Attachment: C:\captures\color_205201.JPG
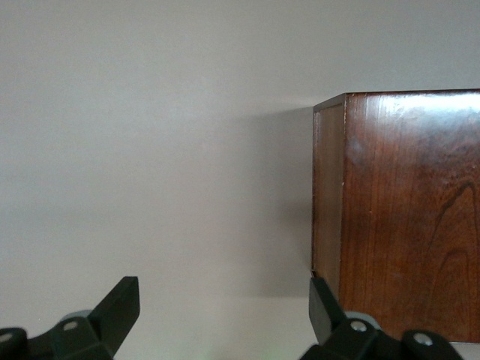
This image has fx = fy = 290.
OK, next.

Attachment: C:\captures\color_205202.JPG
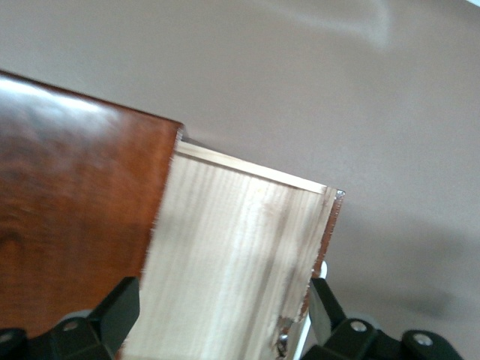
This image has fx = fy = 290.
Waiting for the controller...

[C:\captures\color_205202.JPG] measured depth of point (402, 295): 20.4in
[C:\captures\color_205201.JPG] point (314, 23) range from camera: 21.2in
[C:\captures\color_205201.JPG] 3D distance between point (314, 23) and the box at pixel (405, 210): 14.9in
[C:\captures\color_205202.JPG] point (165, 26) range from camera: 16.5in
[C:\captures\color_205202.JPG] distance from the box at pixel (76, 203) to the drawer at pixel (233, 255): 7.1in
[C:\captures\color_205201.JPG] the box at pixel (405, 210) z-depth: 14.8in
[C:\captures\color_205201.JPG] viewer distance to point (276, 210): 23.7in
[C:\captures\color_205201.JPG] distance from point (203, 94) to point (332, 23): 10.9in
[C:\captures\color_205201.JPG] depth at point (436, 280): 15.3in
